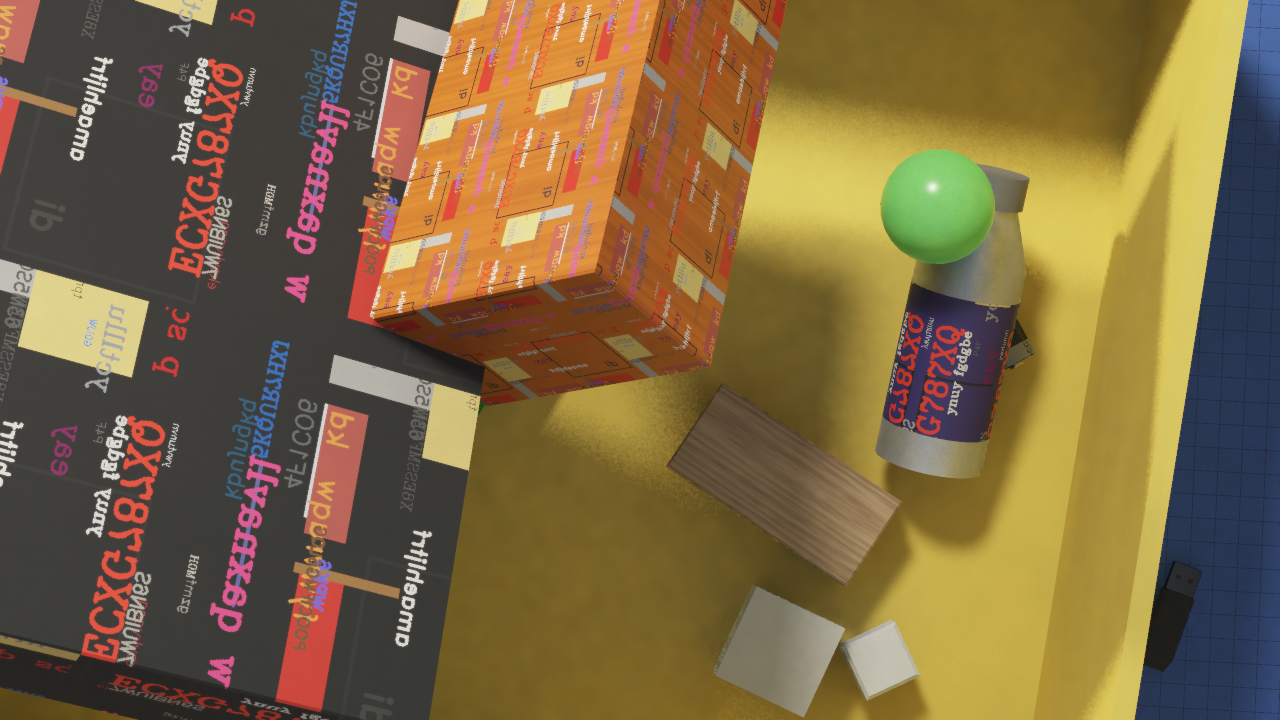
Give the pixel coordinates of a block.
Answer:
[784,484]

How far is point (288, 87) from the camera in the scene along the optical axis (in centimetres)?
88.6

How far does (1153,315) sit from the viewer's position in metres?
0.938

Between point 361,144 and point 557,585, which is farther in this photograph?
point 557,585

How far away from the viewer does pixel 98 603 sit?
791 mm

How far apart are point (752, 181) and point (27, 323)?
1.156ft

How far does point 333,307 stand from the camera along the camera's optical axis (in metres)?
0.861

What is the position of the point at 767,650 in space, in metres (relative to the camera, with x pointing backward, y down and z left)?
(-1.017, 0.114, -0.050)

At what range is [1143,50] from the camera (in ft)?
3.484

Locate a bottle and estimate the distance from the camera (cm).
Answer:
(957,347), 100.6 cm

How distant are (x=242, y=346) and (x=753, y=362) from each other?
282 millimetres

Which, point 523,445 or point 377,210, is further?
point 523,445

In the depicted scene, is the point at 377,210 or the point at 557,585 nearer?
the point at 377,210

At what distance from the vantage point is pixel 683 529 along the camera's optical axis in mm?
1058

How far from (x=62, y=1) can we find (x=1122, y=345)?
0.416 metres

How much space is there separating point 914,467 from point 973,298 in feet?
0.235

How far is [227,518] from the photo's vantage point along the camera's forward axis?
81.8cm

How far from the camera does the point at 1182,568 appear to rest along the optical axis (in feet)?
3.459

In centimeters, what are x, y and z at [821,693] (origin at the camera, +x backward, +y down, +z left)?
(-105.4, 13.6, -7.4)
